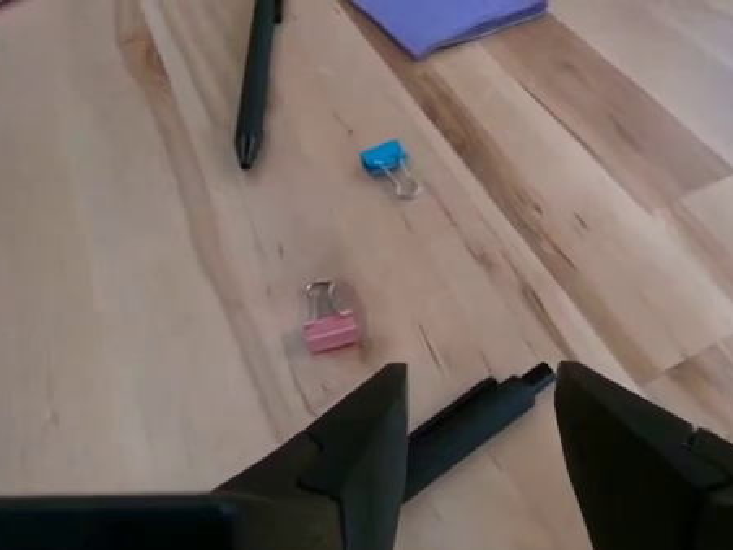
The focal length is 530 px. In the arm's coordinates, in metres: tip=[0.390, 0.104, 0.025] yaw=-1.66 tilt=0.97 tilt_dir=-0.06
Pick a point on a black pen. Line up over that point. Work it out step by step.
Black pen: at (472, 422)
Spot straight below the gripper: (489, 434)
Offset right in the image ~ -0.004 m
Offset up in the image ~ 0.003 m
Image right, in the arm's axes = (cos(yaw), sin(yaw)) = (cos(-1.66), sin(-1.66)) = (-0.089, -0.996)
Image up, in the arm's axes = (-sin(yaw), cos(yaw)) = (0.996, -0.089)
Move = offset right * image right + offset up * image up = -0.004 * (-0.089, -0.996) + 0.003 * (0.996, -0.089) = (0.003, 0.004) m
Target = tip + move = (0.390, 0.104) + (0.003, 0.004) = (0.393, 0.108) m
Length of the move = sqrt(0.003**2 + 0.004**2) = 0.005 m
Lined up before the move (within 0.02 m)? 0.005 < 0.02, so yes
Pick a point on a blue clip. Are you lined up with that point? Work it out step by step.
Blue clip: at (386, 157)
Spot straight below the gripper: (489, 434)
Offset right in the image ~ -0.032 m
Offset up in the image ~ 0.103 m
Image right, in the arm's axes = (cos(yaw), sin(yaw)) = (cos(-1.66), sin(-1.66)) = (-0.089, -0.996)
Image up, in the arm's axes = (-sin(yaw), cos(yaw)) = (0.996, -0.089)
Move = offset right * image right + offset up * image up = -0.032 * (-0.089, -0.996) + 0.103 * (0.996, -0.089) = (0.105, 0.023) m
Target = tip + move = (0.390, 0.104) + (0.105, 0.023) = (0.495, 0.127) m
Length of the move = sqrt(0.105**2 + 0.023**2) = 0.107 m
Lined up (within 0.02 m)? 0.107 >= 0.02, so no
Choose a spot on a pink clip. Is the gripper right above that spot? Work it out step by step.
Pink clip: at (329, 331)
Spot straight below the gripper: (489, 434)
Offset right in the image ~ -0.045 m
Offset up in the image ~ 0.031 m
Image right, in the arm's axes = (cos(yaw), sin(yaw)) = (cos(-1.66), sin(-1.66)) = (-0.089, -0.996)
Image up, in the arm's axes = (-sin(yaw), cos(yaw)) = (0.996, -0.089)
Move = offset right * image right + offset up * image up = -0.045 * (-0.089, -0.996) + 0.031 * (0.996, -0.089) = (0.035, 0.042) m
Target = tip + move = (0.390, 0.104) + (0.035, 0.042) = (0.425, 0.146) m
Length of the move = sqrt(0.035**2 + 0.042**2) = 0.055 m
Lined up (within 0.02 m)? 0.055 >= 0.02, so no
